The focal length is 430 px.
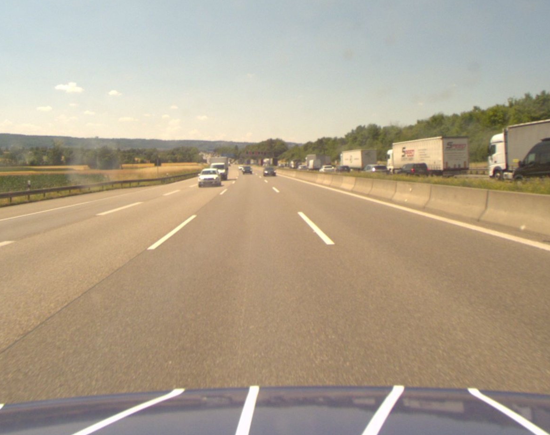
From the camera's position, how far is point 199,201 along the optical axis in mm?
21956

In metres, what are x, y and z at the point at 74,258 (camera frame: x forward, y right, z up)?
(8.70, -4.14, -0.81)

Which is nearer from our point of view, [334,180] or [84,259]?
[84,259]

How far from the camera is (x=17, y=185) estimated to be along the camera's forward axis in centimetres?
3681

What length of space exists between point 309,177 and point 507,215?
33958mm

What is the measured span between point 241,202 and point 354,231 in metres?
10.4

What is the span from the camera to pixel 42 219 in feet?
51.6

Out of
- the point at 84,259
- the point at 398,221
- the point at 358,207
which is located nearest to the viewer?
the point at 84,259

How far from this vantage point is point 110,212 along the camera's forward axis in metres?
17.6

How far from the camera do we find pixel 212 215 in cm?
1518

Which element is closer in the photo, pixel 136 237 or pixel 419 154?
pixel 136 237

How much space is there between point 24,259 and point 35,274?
1547 mm

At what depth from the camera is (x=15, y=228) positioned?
13.4m

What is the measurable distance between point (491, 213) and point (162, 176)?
51154 millimetres

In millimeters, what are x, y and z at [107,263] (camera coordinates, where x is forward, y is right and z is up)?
(7935, -3156, -834)

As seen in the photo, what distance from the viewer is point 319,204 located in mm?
18033

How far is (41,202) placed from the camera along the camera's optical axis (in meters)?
25.5

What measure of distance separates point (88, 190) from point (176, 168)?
4199 centimetres

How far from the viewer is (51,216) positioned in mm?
16674

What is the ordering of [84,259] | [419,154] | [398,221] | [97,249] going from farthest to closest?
[419,154]
[398,221]
[97,249]
[84,259]

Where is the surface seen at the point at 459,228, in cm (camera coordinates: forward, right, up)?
(1071, 446, -23)

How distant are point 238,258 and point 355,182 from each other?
1795cm

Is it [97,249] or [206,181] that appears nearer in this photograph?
[97,249]
